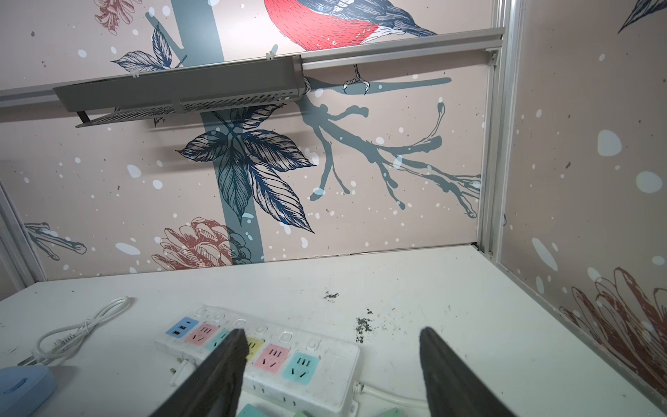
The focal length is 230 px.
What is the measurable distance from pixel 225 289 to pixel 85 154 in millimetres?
479

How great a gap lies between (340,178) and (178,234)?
0.452 m

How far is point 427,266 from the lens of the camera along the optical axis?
19.65 inches

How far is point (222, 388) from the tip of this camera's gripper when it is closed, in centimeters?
4.0

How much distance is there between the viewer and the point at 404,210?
1.931ft

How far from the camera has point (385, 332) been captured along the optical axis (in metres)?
0.350

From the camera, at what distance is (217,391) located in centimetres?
7.3

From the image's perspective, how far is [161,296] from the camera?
0.494 meters

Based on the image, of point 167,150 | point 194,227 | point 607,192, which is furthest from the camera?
point 194,227

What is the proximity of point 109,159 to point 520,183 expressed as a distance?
3.067 ft

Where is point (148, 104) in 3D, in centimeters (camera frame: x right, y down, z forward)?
(-30.5, -15.4, 38.7)

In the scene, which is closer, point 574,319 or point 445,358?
point 445,358

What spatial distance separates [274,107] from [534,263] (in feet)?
2.030

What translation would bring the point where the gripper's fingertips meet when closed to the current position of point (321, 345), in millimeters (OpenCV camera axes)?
(-13, 120, 209)

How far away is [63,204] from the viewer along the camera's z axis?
605 millimetres

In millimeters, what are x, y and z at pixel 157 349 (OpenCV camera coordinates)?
(-274, 212, 365)

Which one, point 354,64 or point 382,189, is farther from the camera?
point 382,189

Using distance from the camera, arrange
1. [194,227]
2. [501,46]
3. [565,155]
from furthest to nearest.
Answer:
[194,227] → [501,46] → [565,155]

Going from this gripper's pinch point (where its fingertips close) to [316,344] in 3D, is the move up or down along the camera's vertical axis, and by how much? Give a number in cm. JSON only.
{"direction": "down", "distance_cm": 12.0}

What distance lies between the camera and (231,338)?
85 millimetres

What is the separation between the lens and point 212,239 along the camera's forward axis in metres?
0.622

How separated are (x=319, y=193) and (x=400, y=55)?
0.325 meters

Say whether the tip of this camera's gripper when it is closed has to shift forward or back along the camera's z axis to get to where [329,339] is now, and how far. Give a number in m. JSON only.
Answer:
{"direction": "forward", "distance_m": 0.218}

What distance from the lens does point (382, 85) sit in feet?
1.696

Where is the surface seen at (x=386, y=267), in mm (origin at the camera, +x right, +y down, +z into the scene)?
(117, 128, 507)

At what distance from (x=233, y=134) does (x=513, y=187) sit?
632 mm

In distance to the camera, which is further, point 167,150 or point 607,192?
point 167,150
